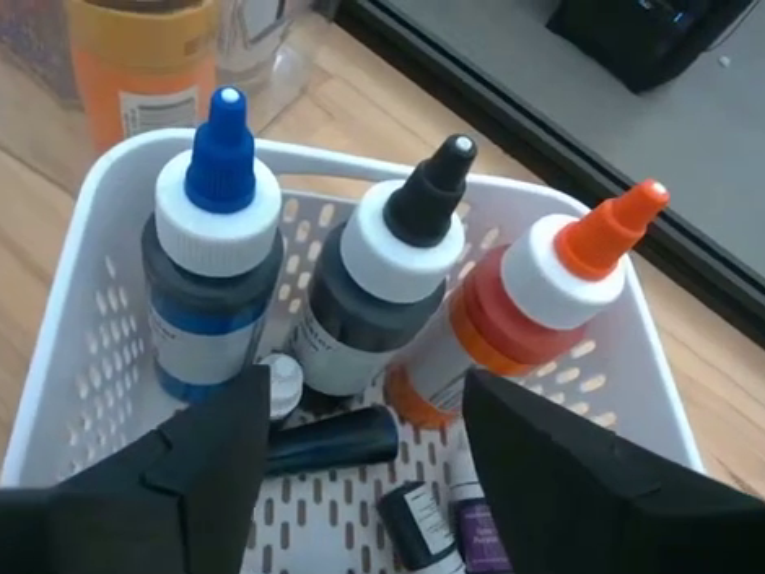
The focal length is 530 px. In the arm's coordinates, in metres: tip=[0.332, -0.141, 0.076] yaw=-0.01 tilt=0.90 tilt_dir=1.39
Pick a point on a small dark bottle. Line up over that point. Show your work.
Small dark bottle: pixel (391, 251)
Going straight down, the gripper lands at: (311, 463)
Gap right in the image ~ 0.002 m
Gap up in the image ~ 0.029 m
Image right, in the arm's axes = (cos(yaw), sin(yaw)) = (cos(-0.01), sin(-0.01)) = (1.000, -0.010)
Image up, in the arm's axes = (-sin(yaw), cos(yaw)) = (0.010, 1.000)
Move = gap right * image right + gap up * image up = 0.002 * (1.000, -0.010) + 0.029 * (0.010, 1.000) = (0.002, 0.029) m
Goal = tip + move = (0.332, -0.141) + (0.002, 0.029) = (0.334, -0.112) m
Distance to move = sqrt(0.002**2 + 0.029**2) = 0.029 m
Lined up to begin with (within 0.02 m)? 0.029 >= 0.02, so no
